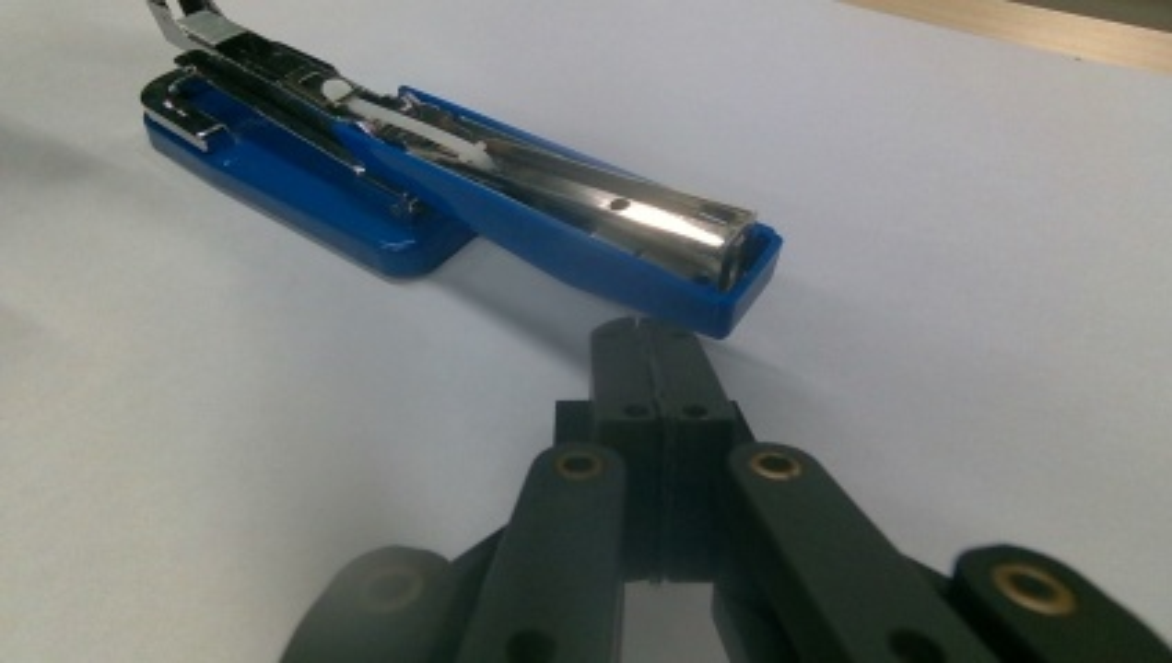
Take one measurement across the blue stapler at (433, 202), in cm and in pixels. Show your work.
Real span ≈ 4.5 cm
Opposite edges: (406, 274), (469, 112)
Apparent span = √((469 - 406)² + (274 - 112)²) = 174 px
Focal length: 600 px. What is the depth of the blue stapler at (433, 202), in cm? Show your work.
Depth = focal length × real span / apparent span = 600 × 4.5 / 174 = 15.5 cm
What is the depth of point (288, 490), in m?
0.125
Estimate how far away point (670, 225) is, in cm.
11.6
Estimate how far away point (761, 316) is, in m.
0.152
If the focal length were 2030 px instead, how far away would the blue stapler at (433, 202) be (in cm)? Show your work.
Depth = focal length × real span / apparent span = 2030 × 4.5 / 174 = 52.5 cm
